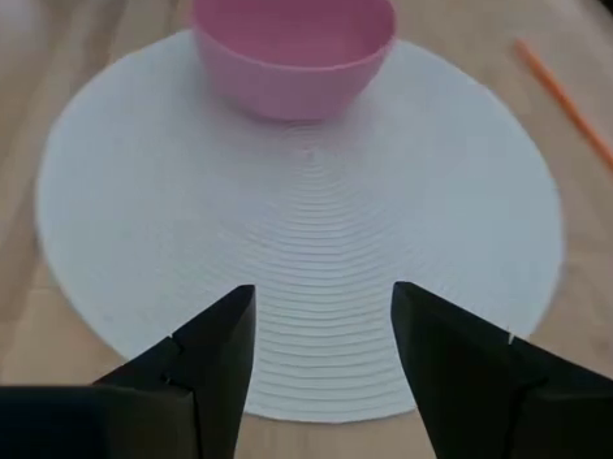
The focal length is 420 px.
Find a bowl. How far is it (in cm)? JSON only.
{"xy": [293, 44], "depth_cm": 36.3}
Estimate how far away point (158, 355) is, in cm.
6.6
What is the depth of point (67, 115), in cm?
31.7
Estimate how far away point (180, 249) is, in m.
0.259
